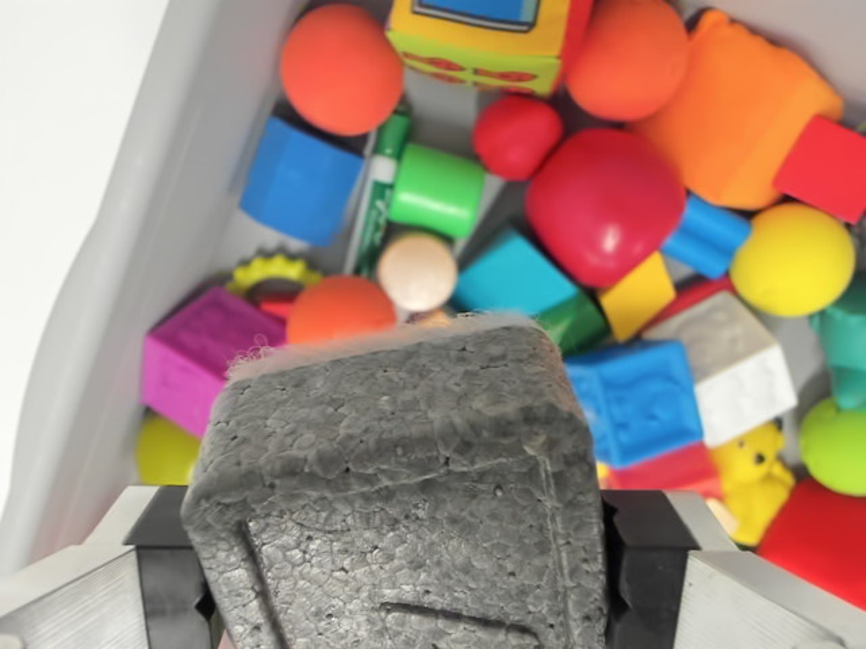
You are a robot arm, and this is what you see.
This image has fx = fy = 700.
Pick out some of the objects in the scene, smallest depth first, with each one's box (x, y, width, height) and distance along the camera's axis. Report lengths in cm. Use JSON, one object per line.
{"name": "orange ball", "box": [280, 4, 123, 131], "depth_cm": 32.5}
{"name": "orange ball", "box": [567, 0, 122, 122], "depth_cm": 32.9}
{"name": "blue block", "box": [241, 118, 122, 128], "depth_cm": 33.8}
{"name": "purple block", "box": [142, 288, 144, 149], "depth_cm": 34.5}
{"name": "orange ball", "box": [287, 276, 109, 67], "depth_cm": 34.6}
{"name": "blue block", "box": [564, 341, 138, 128], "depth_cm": 35.3}
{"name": "green cylinder block", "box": [390, 143, 96, 96], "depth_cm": 35.9}
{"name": "yellow ball", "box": [731, 203, 124, 113], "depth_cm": 36.7}
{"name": "blue block", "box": [453, 229, 126, 87], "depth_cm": 36.8}
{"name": "white block", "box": [643, 292, 154, 156], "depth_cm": 37.1}
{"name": "yellow ball", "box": [135, 415, 65, 70], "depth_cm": 37.5}
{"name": "blue block", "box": [662, 195, 89, 84], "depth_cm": 38.2}
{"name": "green marker", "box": [344, 111, 67, 166], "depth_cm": 38.5}
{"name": "yellow bear figurine", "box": [710, 423, 84, 123], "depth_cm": 43.1}

